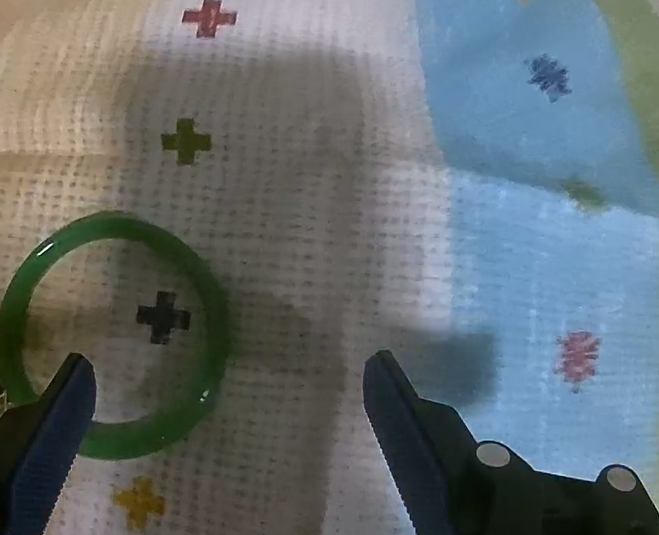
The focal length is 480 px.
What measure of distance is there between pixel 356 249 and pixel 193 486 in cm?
8.4

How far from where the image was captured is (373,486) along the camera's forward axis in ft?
0.416

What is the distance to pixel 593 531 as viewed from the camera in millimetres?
66

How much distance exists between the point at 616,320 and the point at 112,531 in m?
0.184

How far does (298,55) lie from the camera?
0.160 metres

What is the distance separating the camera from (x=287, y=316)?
135 millimetres

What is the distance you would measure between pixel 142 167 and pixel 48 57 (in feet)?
0.220

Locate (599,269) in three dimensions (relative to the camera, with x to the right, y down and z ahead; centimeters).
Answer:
(10.2, 0.2, 15.7)

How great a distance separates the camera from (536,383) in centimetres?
14.3

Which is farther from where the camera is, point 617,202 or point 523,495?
point 617,202

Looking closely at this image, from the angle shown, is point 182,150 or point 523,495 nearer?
point 523,495

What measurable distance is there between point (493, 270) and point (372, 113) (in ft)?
0.215

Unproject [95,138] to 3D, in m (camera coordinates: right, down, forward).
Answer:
(-0.077, -0.043, 0.140)

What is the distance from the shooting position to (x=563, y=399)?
0.144m

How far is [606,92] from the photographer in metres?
0.186

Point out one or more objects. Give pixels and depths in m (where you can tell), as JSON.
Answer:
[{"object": "green bangle", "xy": [122, 332]}, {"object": "striped cloth", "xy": [315, 112], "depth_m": 0.152}]

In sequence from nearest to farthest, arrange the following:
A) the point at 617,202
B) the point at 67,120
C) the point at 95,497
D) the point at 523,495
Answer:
the point at 523,495
the point at 95,497
the point at 67,120
the point at 617,202

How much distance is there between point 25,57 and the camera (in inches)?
5.64
